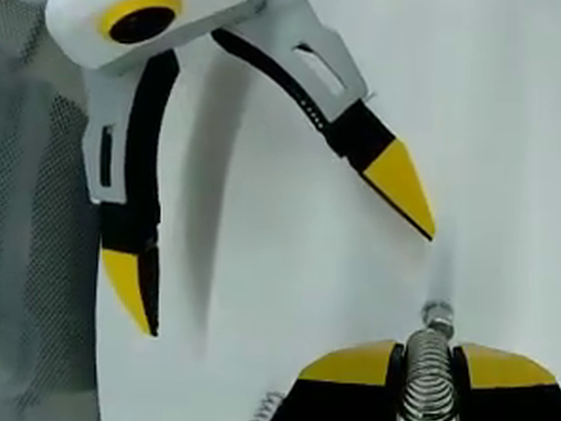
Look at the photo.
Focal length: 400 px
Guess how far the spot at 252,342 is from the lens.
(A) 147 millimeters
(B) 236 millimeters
(B) 236 millimeters
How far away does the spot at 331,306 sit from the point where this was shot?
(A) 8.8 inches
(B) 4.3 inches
(A) 8.8 inches
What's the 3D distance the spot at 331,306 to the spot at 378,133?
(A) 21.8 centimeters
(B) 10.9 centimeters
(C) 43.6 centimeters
(B) 10.9 centimeters
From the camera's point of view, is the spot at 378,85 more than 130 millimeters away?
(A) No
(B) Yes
(B) Yes
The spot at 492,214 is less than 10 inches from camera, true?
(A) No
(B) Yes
(B) Yes
